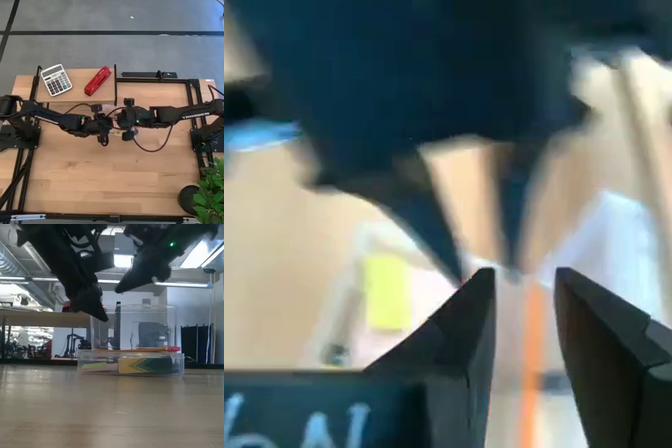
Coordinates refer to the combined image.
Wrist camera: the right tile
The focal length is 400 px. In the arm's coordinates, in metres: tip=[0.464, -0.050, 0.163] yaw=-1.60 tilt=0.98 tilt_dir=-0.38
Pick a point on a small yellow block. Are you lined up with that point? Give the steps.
Small yellow block: at (387, 290)
Spot straight below the gripper: (376, 383)
Offset right in the picture ≈ -0.002 m
Offset up in the picture ≈ 0.057 m
Picture right, in the arm's axes = (cos(yaw), sin(yaw)) = (cos(-1.60), sin(-1.60)) = (-0.029, -1.000)
Picture up, in the arm's axes = (-sin(yaw), cos(yaw)) = (1.000, -0.029)
Move = offset right * picture right + offset up * picture up = -0.002 * (-0.029, -1.000) + 0.057 * (1.000, -0.029) = (0.057, 0.000) m
Goal = tip + move = (0.464, -0.050) + (0.057, 0.000) = (0.521, -0.050) m
Distance to move = sqrt(0.057^2 + 0.000^2) = 0.057 m
Lined up (within 0.02 m)? 0.057 >= 0.02, so no
